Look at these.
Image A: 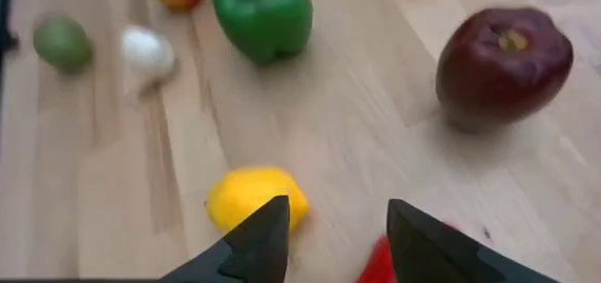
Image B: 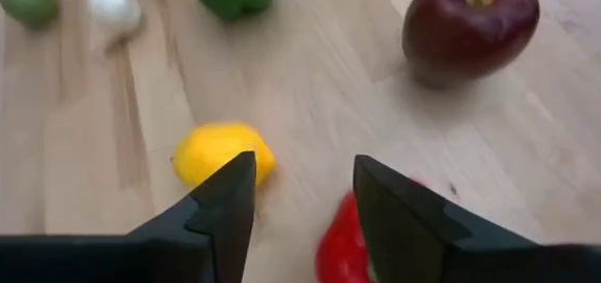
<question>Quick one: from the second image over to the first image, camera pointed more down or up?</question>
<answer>Up</answer>
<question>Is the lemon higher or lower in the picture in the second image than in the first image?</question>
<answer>Higher</answer>
